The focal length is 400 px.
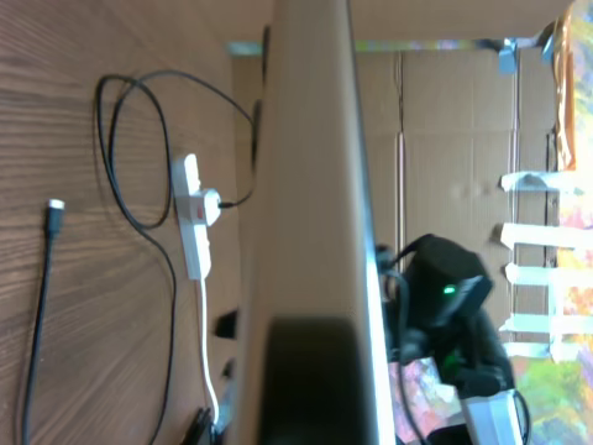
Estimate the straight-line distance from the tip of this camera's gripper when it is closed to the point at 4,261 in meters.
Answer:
0.290

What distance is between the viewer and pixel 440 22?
0.879m

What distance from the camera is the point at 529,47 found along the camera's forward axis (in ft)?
3.316

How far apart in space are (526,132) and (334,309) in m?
1.182

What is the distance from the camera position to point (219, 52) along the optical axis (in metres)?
0.921

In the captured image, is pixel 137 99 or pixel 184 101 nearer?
pixel 137 99

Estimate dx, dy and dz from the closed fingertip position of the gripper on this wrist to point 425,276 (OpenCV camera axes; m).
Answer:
(0.107, 0.012, 0.244)

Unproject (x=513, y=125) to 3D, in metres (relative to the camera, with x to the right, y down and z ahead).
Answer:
(0.577, -0.258, 1.034)

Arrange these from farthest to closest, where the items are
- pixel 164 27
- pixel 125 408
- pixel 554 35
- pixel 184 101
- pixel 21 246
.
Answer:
pixel 554 35 > pixel 184 101 > pixel 164 27 > pixel 125 408 > pixel 21 246

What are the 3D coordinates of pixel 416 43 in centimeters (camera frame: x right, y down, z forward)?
(30.9, -45.7, 101.0)

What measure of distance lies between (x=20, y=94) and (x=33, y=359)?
203 millimetres

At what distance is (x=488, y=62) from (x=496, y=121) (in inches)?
6.09

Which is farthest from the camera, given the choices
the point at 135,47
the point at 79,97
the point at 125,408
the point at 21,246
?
the point at 135,47

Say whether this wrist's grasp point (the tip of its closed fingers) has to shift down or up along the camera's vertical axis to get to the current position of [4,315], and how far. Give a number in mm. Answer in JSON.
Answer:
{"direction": "down", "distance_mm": 32}

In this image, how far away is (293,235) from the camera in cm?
5.8

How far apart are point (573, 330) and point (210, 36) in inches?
48.14

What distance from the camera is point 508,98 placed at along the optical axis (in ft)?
3.370

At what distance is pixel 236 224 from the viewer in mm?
1037

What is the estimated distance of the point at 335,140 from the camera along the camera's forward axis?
0.217ft

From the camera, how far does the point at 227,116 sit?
98.7 centimetres

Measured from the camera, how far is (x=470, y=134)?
104.3 centimetres

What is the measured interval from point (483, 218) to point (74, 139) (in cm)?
99.5

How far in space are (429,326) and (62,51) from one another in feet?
1.353

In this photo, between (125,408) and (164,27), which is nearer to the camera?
(125,408)

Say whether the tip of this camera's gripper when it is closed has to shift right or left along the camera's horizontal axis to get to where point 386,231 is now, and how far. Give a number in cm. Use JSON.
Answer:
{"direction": "right", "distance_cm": 24.1}

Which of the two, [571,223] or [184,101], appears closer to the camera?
[184,101]

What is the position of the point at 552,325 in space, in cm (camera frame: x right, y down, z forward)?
(73.0, 29.4, 109.8)
